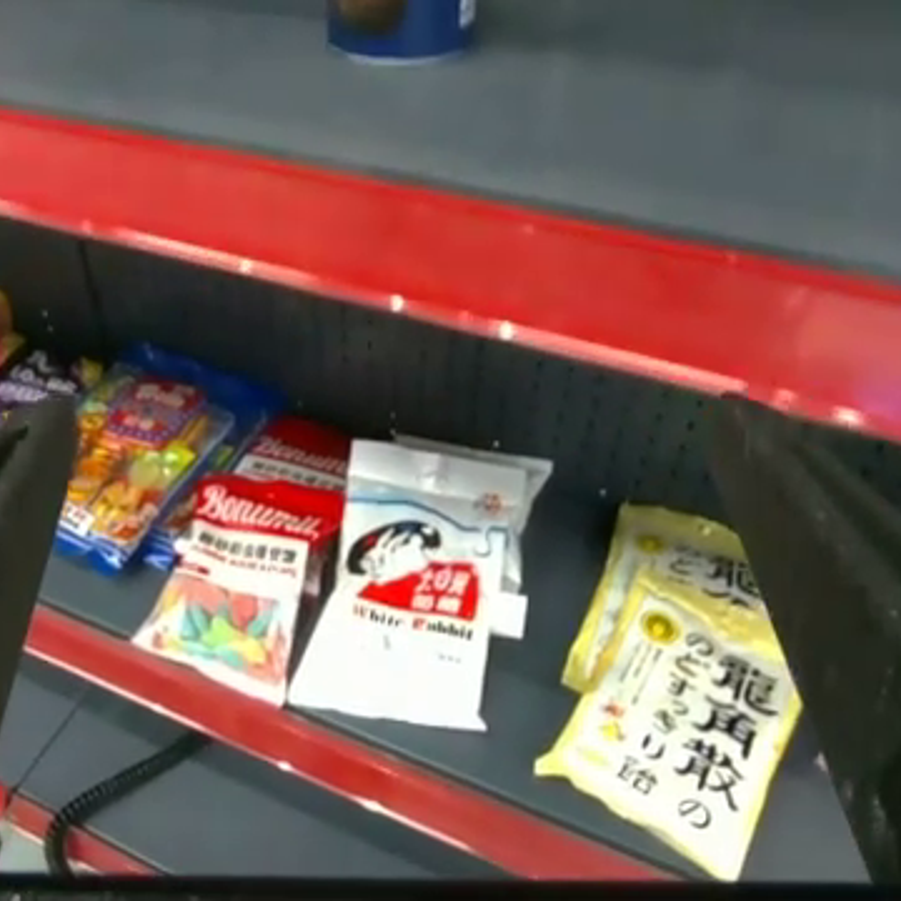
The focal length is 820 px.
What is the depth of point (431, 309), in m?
0.277
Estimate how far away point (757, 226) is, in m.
0.239
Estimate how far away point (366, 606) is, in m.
0.604
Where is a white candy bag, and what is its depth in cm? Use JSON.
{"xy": [396, 651], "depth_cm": 58.8}
